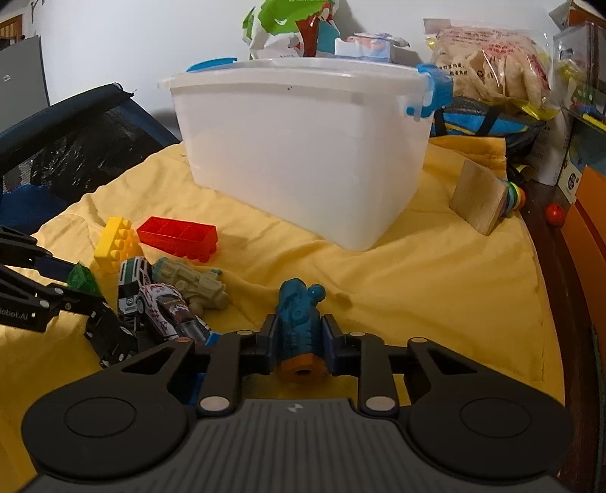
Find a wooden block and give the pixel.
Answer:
[479, 195]

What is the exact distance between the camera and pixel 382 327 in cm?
16.3

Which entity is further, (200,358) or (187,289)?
(187,289)

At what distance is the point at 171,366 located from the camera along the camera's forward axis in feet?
0.225

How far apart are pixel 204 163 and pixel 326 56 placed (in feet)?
1.226

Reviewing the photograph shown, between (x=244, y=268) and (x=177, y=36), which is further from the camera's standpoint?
(x=177, y=36)

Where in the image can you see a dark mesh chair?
[68, 144]

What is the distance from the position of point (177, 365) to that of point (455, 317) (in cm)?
16.4

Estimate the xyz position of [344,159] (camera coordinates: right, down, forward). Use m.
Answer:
(0.029, -0.062, 0.177)

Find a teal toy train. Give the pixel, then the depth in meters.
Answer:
(299,322), 0.132 meters

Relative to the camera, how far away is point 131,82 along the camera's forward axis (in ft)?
2.814

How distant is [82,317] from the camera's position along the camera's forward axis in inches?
6.73

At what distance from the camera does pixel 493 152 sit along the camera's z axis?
32.4 centimetres

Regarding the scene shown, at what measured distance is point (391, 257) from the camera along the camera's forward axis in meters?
0.219

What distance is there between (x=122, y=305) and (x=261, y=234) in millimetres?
132

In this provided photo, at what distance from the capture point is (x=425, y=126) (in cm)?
22.3

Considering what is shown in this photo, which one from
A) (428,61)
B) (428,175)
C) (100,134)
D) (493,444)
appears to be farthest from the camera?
(100,134)

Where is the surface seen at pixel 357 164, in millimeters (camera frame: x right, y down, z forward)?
(37, -58, 175)

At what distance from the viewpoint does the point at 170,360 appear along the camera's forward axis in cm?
7.2

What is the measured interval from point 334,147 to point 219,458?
17.7 centimetres
